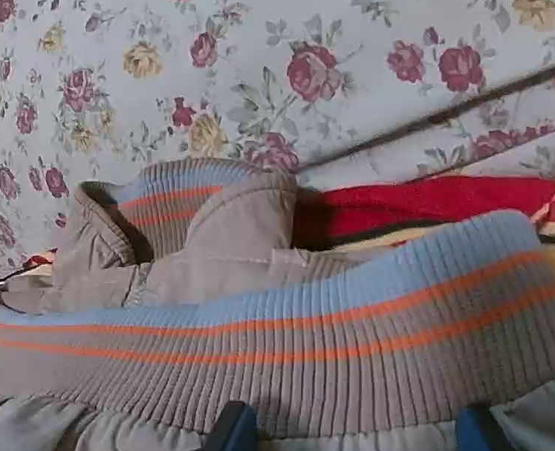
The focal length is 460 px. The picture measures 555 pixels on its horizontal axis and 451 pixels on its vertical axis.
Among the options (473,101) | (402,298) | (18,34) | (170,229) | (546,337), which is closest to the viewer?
(546,337)

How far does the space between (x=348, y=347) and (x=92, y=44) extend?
252mm

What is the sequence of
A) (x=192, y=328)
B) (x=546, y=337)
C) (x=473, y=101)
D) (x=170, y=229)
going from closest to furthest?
1. (x=546, y=337)
2. (x=192, y=328)
3. (x=473, y=101)
4. (x=170, y=229)

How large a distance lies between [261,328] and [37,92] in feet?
0.870

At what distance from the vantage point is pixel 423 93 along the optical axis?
0.188 metres

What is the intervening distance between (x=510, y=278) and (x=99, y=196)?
232mm

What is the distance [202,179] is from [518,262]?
0.533 ft

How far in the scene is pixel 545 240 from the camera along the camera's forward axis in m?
0.162

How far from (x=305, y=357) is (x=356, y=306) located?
21mm

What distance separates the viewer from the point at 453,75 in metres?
0.181

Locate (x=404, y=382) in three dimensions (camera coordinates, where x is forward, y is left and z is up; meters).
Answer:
(0.110, -0.033, -0.041)

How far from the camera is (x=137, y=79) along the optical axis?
0.249 m

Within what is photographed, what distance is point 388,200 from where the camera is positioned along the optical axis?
20.4 cm

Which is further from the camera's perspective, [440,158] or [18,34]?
[18,34]

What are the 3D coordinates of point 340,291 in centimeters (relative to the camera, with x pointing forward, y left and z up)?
(13.7, -1.9, -2.0)

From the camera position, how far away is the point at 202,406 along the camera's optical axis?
0.430 feet

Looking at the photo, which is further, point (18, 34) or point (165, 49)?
point (18, 34)

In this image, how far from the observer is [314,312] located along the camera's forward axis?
13.5 cm

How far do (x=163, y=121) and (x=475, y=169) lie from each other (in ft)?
0.544

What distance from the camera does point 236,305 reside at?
152 mm

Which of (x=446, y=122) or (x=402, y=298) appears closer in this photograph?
(x=402, y=298)

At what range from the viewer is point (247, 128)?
0.227 meters

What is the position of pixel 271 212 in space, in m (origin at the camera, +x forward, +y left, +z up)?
(0.182, 0.002, 0.005)
